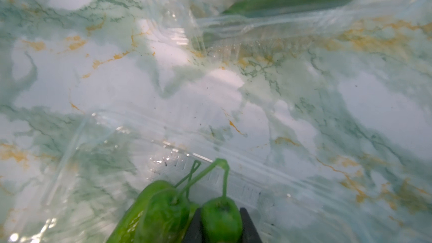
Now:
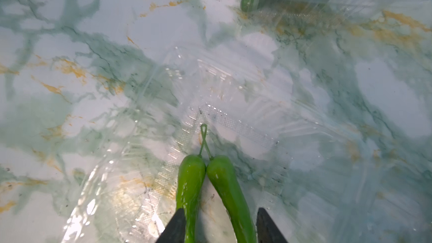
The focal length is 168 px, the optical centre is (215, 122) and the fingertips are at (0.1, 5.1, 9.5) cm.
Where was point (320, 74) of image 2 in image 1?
[299, 104]
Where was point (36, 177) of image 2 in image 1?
out of view
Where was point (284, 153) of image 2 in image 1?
[270, 205]
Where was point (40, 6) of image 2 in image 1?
out of view
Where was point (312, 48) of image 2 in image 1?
[284, 75]
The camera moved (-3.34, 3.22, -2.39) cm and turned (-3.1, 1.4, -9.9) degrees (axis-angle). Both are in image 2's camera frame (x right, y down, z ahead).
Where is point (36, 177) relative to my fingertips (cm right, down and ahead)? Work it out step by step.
Same point in image 1: out of view, so can't triangulate
Estimated depth ≈ 14.2 cm
Right of the camera ≈ -15.2 cm
Down from the camera ≈ 4.4 cm
Offset = (right, down, depth) - fingertips = (-15.2, 4.4, 14.2) - (0.1, 5.1, 9.5) = (-15.3, -0.7, 4.7) cm
Is that point where the fingertips would close? no
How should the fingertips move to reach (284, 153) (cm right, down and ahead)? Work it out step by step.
Same point in image 1: (270, 205)
Lens distortion: small
With the camera's turn undone = (270, 205) rotated by (3.1, -1.4, 9.9) degrees = (250, 201)
Parallax in y = 201 - 153 = 48 px
Pixels from centre = 201 - 122 = 79 px
Depth = (focal length × move down - pixels from centre × move ahead) / parallax = (168 × 3.22 - 79 × (-2.39)) / 48 = (540.96 - (-188.81)) / 48 = 729.77 / 48 = 15.2 cm
Right of the camera ≈ 6.2 cm
Down from the camera ≈ 2.6 cm
Offset = (right, down, depth) - fingertips = (6.2, 2.6, 15.2) - (0.1, 5.1, 9.5) = (6.1, -2.5, 5.7) cm
Is that point where the fingertips would close? no
